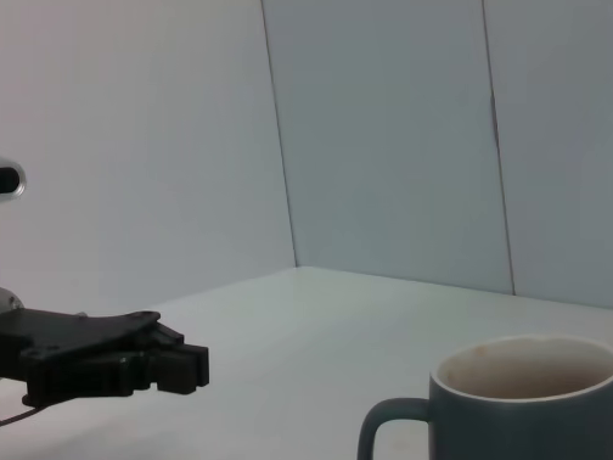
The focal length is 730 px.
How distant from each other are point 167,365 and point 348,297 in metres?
0.46

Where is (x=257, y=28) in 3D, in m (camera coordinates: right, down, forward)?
(-0.066, -0.271, 0.993)

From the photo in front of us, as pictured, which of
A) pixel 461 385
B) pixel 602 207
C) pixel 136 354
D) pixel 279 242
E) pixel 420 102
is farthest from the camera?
pixel 279 242

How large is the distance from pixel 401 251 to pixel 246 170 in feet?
0.85

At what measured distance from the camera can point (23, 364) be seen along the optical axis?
0.39 metres

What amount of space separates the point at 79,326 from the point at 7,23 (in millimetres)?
529

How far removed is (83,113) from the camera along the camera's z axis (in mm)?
877

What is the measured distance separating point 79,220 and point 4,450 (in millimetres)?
375

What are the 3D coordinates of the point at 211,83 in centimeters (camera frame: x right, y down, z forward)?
(-12.4, -19.1, 96.4)

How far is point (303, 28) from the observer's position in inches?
36.55

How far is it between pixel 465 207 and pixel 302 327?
214 millimetres

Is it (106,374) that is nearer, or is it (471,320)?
(106,374)

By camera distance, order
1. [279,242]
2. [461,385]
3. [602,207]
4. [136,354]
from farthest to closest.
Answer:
[279,242], [602,207], [136,354], [461,385]

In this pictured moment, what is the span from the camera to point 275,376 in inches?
24.51

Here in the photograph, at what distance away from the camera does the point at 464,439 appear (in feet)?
0.97

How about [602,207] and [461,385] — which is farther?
[602,207]

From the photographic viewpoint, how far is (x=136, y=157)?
916 millimetres

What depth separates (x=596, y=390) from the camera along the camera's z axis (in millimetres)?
283

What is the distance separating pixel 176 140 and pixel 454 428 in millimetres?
708

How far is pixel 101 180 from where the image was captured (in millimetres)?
894

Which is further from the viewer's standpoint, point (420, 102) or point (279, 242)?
point (279, 242)

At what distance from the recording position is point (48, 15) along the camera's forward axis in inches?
33.29

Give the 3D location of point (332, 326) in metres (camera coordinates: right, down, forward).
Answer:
(0.027, 0.098, 0.746)
